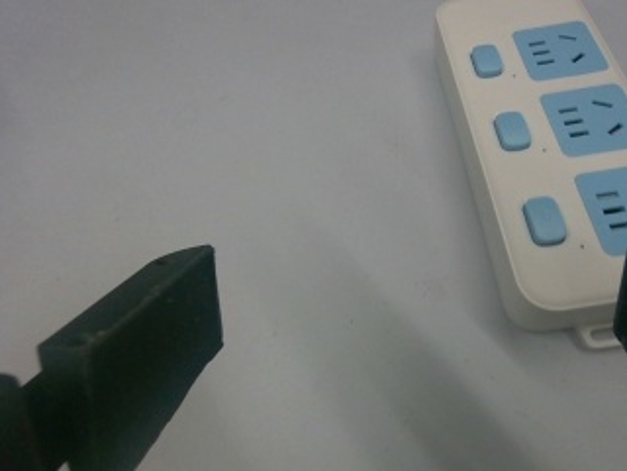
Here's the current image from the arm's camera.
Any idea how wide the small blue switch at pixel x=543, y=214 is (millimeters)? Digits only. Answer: 12
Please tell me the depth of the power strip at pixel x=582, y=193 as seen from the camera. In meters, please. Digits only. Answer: 0.153
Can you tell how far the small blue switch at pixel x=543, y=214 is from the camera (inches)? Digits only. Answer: 5.9
